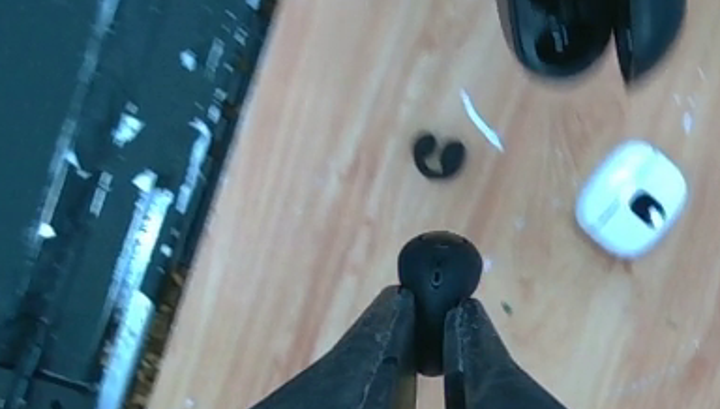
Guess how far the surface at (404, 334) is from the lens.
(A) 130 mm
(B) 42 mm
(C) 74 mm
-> (A) 130 mm
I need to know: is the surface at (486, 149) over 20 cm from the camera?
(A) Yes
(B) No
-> (A) Yes
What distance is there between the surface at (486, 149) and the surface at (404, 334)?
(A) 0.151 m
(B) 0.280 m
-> (B) 0.280 m
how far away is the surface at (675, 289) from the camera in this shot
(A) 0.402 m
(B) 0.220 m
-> (A) 0.402 m
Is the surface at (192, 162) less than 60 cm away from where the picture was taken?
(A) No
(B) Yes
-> (B) Yes
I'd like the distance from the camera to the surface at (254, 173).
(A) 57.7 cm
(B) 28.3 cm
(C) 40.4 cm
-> (C) 40.4 cm
